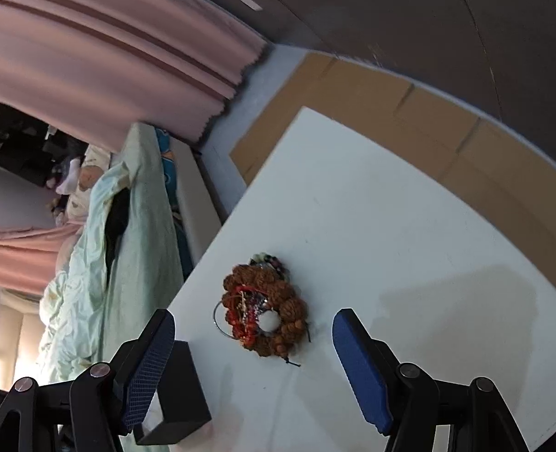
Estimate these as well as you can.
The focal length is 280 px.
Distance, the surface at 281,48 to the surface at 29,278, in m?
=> 2.543 metres
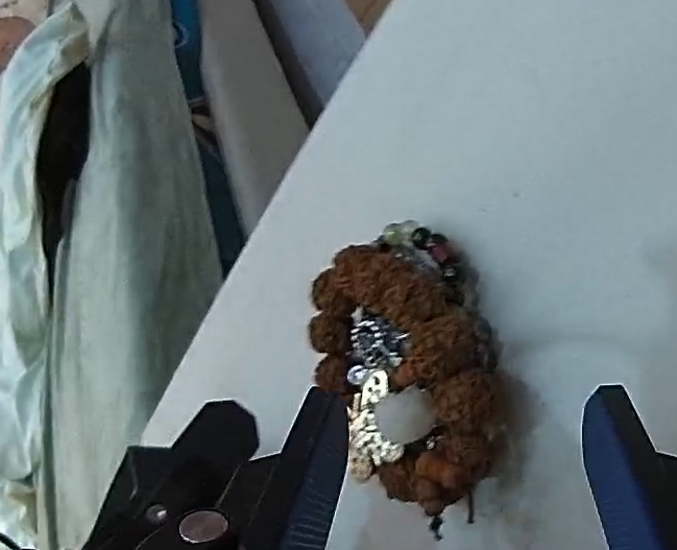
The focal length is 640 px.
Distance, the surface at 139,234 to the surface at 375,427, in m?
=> 0.475 metres
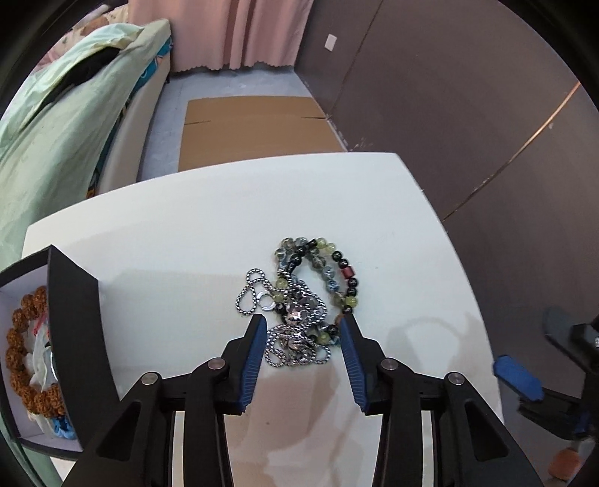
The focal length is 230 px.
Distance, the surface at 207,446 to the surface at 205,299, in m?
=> 0.110 metres
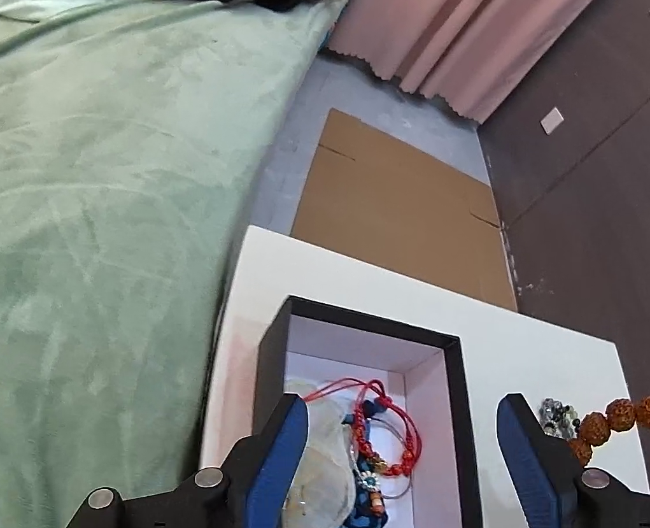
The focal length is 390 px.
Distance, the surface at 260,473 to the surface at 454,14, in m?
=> 1.558 metres
